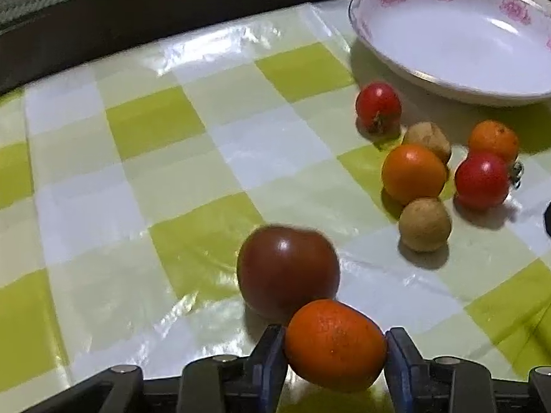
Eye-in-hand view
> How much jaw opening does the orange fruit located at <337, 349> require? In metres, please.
0.03 meters
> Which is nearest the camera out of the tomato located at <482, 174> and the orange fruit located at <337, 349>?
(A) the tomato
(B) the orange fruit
B
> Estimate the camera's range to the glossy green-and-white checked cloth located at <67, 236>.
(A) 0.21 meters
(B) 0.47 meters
A
